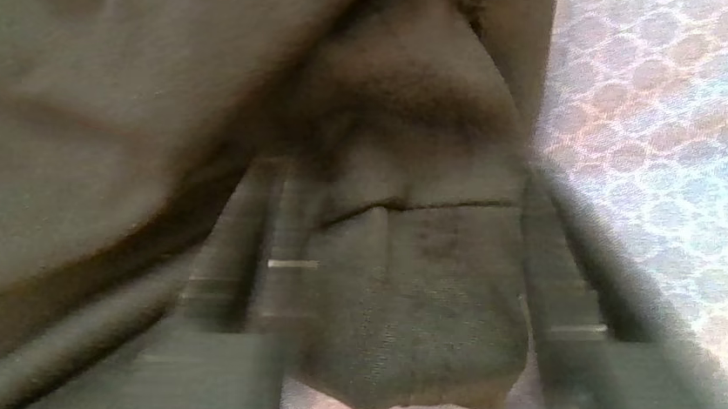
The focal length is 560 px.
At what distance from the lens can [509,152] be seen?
11.5cm

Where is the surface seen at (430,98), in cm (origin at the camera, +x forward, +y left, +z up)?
(11.0, -1.3, 2.1)

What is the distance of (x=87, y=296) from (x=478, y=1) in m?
0.104

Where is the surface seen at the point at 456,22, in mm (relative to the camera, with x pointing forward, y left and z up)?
(111, -19, 37)

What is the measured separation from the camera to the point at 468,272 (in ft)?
0.361

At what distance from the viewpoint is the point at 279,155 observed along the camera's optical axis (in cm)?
11.8

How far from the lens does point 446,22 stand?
0.361 ft

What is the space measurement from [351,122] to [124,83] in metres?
0.044

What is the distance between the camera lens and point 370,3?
11.0 cm

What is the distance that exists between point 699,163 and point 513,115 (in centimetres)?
4.7

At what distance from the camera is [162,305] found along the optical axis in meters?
0.120

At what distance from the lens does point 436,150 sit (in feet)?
0.377

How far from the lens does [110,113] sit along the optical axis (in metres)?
0.105

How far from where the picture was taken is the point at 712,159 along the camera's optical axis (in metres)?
0.124

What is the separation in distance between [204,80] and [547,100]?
0.242 feet

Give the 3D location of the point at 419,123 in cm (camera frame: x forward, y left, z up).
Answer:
(11.4, -1.1, 1.7)
